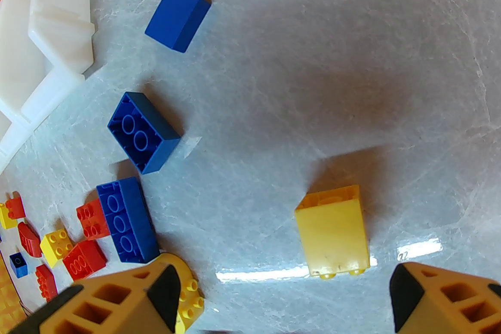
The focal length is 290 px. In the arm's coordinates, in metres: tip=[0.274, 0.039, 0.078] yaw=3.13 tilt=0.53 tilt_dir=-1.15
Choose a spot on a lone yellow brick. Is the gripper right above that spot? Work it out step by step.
Lone yellow brick: at (333, 229)
Spot straight below the gripper: (305, 231)
Gap right in the image ≈ 0.013 m
Gap up in the image ≈ 0.002 m
Image right, in the arm's axes = (cos(yaw), sin(yaw)) = (cos(3.13), sin(3.13)) = (-1.000, 0.012)
Image up, in the arm's axes = (-sin(yaw), cos(yaw)) = (-0.012, -1.000)
Move = gap right × image right + gap up × image up = 0.013 × (-1.000, 0.012) + 0.002 × (-0.012, -1.000) = (-0.013, -0.002) m
New position = tip + move = (0.274, 0.039) + (-0.013, -0.002) = (0.261, 0.037) m
Length of the move = √((-0.013)² + (-0.002)²) = 0.013 m
Lined up (within 0.02 m)? 0.013 < 0.02, so yes
